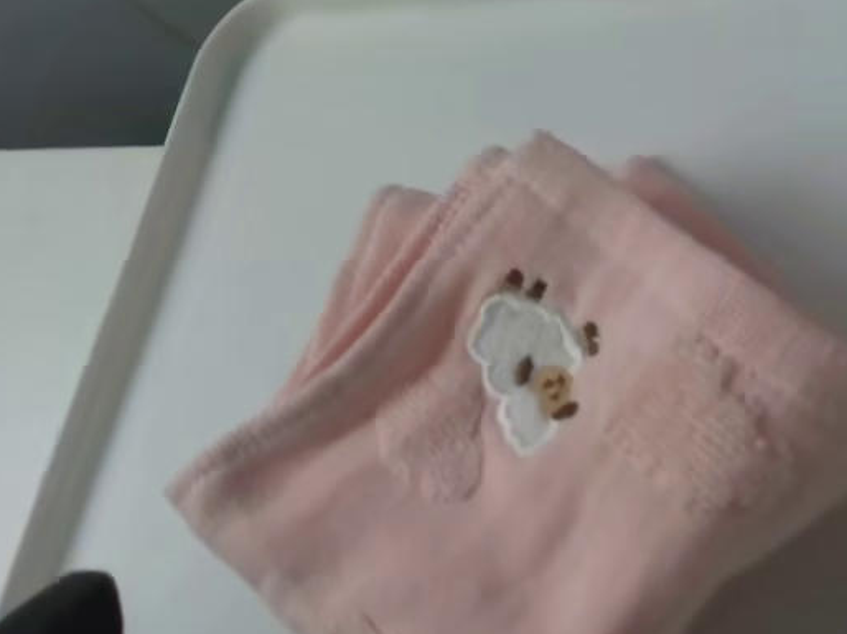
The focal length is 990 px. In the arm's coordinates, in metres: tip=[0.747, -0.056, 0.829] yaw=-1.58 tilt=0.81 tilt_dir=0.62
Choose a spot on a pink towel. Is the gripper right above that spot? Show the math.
Pink towel: at (556, 412)
Going straight down, the gripper lands at: (792, 593)
Error right in the picture ≈ -0.032 m
Error up in the picture ≈ 0.037 m
Picture right, in the arm's axes = (cos(yaw), sin(yaw)) = (cos(-1.58), sin(-1.58)) = (-0.009, -1.000)
Picture up, in the arm's axes = (-sin(yaw), cos(yaw)) = (1.000, -0.009)
Move = error right * picture right + error up * picture up = -0.032 * (-0.009, -1.000) + 0.037 * (1.000, -0.009) = (0.037, 0.032) m
Target = tip + move = (0.747, -0.056) + (0.037, 0.032) = (0.784, -0.024) m
Distance to move = sqrt(0.037^2 + 0.032^2) = 0.049 m
Lined up (within 0.02 m)? 0.049 >= 0.02, so no
